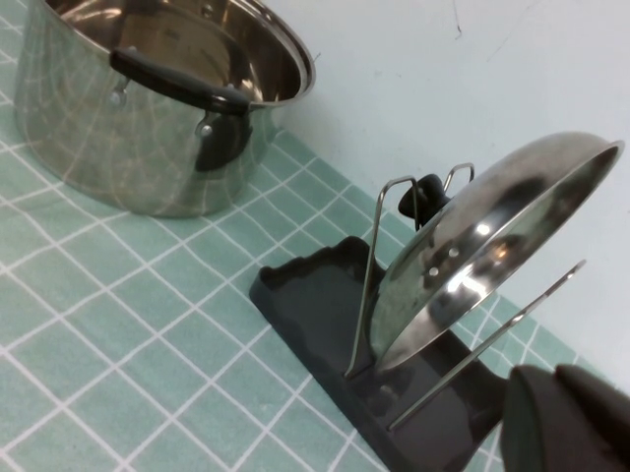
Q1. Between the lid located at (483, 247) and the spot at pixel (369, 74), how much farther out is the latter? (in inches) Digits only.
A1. 11.7

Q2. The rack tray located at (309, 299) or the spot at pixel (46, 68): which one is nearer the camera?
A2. spot at pixel (46, 68)

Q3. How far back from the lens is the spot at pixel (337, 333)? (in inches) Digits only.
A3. 19.0

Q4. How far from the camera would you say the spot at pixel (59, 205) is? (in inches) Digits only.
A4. 17.6

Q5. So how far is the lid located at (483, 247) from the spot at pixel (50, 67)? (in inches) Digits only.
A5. 12.4

